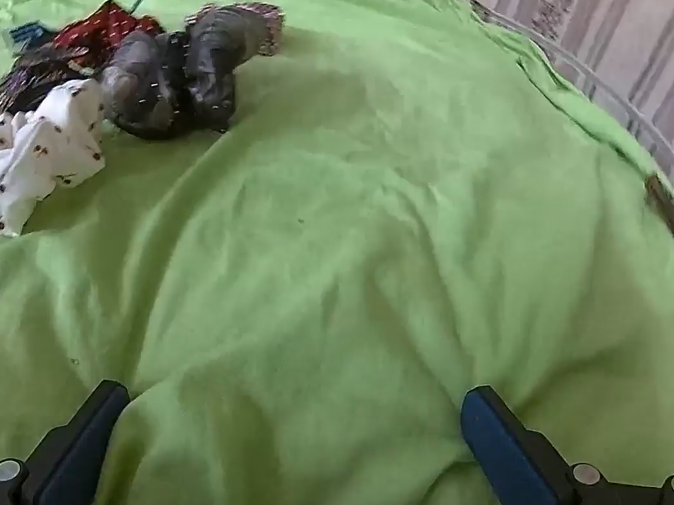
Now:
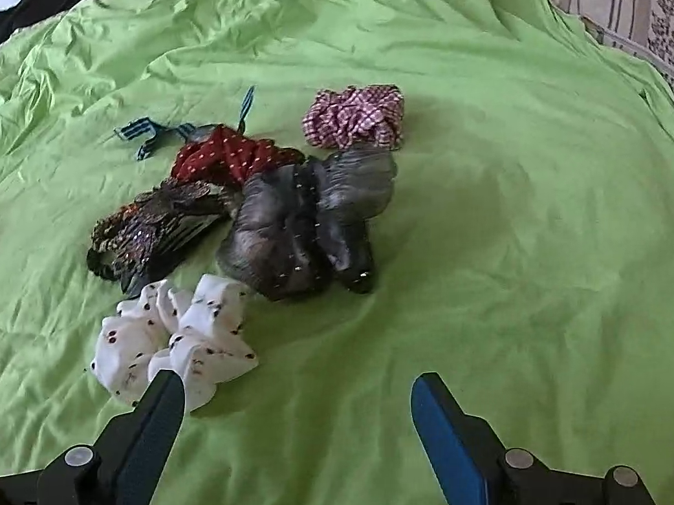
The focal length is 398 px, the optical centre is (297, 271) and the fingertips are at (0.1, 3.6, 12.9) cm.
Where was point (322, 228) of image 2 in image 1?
[191, 56]
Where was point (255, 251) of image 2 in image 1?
[121, 83]
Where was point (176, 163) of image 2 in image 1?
[60, 35]
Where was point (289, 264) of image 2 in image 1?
[151, 91]
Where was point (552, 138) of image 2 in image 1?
[421, 65]
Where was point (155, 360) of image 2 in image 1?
out of view
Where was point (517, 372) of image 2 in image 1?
[382, 209]
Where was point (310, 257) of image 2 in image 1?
[172, 91]
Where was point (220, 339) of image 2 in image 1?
[73, 124]
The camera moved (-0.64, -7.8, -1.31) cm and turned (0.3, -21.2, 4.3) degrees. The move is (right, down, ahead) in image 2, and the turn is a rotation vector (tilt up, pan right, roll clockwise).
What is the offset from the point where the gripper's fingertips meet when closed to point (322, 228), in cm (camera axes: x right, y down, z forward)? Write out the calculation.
Match in image 1: (191, 56)
Lens distortion: too large to triangulate
Depth by eye ≈ 18.8 cm
Right of the camera = (x - centre x) × depth / focal length = (322 - 297) × 18.8 / 398 = 1.2 cm
Down from the camera = (y - centre y) × depth / focal length = (228 - 271) × 18.8 / 398 = -2.0 cm
Offset = (right, down, depth) - fingertips = (1.2, -2.0, 18.8) - (0.1, 3.6, 12.9) = (1.1, -5.6, 5.9) cm
Between the fingers? no
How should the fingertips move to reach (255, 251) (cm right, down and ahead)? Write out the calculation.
Match in image 1: (121, 83)
Lens distortion: too large to triangulate
Depth by eye ≈ 20.3 cm
Right of the camera = (x - centre x) × depth / focal length = (255 - 297) × 20.3 / 398 = -2.1 cm
Down from the camera = (y - centre y) × depth / focal length = (251 - 271) × 20.3 / 398 = -1.0 cm
Offset = (right, down, depth) - fingertips = (-2.1, -1.0, 20.3) - (0.1, 3.6, 12.9) = (-2.2, -4.6, 7.4) cm
Between the fingers? no
